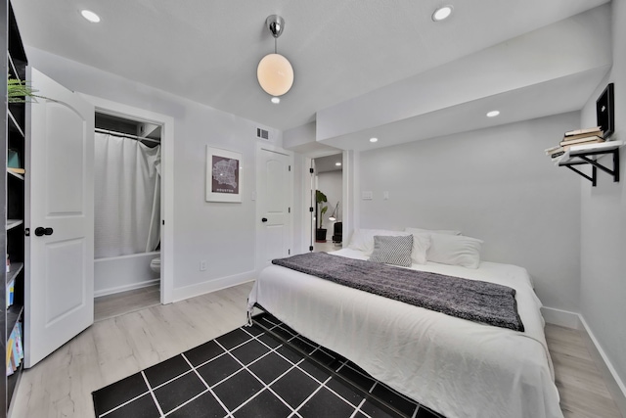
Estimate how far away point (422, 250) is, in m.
2.455
